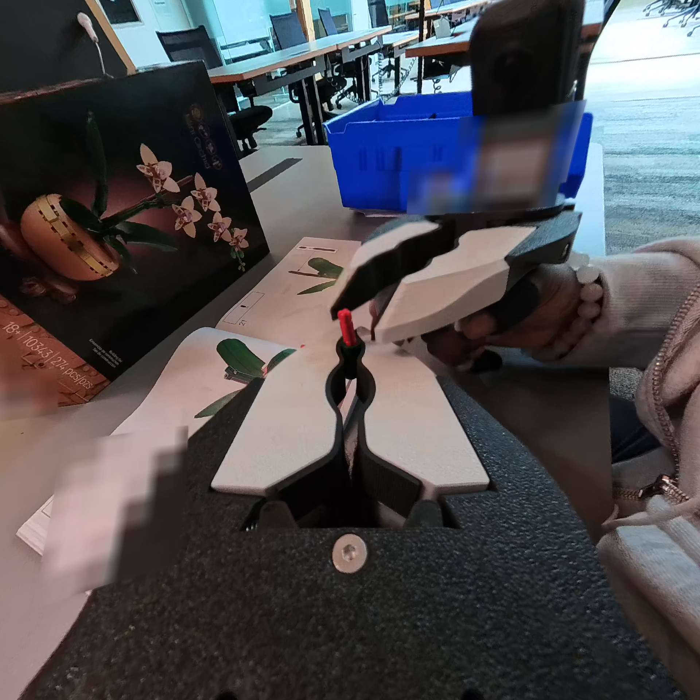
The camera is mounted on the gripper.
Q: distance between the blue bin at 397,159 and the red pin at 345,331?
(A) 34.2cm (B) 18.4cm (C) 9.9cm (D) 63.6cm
A
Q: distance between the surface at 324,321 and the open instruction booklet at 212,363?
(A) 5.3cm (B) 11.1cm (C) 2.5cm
B
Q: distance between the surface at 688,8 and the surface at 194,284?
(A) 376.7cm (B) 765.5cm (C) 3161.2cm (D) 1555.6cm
B
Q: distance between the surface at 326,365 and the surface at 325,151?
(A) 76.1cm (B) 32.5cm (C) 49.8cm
A
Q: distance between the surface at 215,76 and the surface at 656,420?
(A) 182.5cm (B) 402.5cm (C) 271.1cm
C
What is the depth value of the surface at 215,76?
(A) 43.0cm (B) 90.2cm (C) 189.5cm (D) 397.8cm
C
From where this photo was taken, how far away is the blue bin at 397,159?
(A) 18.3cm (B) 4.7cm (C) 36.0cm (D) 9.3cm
C
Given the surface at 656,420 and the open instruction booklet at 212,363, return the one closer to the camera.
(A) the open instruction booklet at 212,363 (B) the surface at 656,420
B
